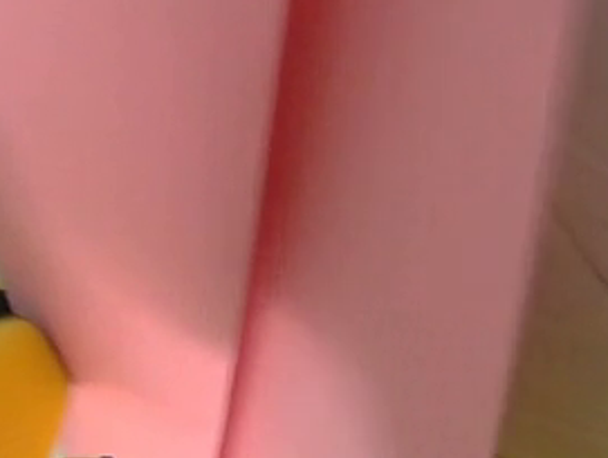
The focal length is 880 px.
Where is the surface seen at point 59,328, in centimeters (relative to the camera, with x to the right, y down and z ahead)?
(-3.6, 1.5, 12.9)

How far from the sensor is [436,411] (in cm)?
9.0

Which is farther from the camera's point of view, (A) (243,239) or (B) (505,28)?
(A) (243,239)

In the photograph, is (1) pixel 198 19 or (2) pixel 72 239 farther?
(2) pixel 72 239

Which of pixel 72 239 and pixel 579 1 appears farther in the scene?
pixel 72 239

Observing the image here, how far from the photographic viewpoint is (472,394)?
8.8 centimetres

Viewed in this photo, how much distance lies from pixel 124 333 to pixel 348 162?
4.8 centimetres

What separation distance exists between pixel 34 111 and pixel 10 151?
0.035 ft

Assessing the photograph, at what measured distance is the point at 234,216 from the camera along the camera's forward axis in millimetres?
96

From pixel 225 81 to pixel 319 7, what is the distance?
14 mm

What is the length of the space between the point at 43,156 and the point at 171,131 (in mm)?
25

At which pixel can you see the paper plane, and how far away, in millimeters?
[272,77], 86 millimeters

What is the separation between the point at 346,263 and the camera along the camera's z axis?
0.296 ft

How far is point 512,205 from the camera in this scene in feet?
0.26

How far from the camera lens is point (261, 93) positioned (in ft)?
0.28

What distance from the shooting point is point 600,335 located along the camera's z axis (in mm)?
81

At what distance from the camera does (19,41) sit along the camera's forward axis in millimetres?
106

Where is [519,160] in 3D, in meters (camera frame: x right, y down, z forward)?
(0.018, -0.006, 0.076)
